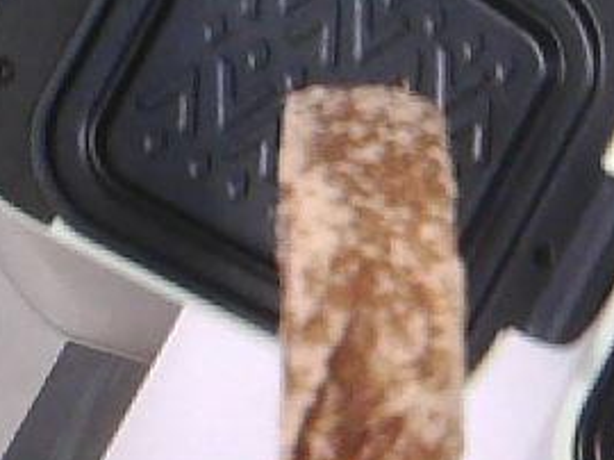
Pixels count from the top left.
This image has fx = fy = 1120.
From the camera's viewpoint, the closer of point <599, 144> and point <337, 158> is point <337, 158>.
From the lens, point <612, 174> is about 32.5 centimetres away.
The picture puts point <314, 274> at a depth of 8.6 centimetres.
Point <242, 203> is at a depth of 30.2 centimetres.
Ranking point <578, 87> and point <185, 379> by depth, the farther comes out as point <185, 379>.
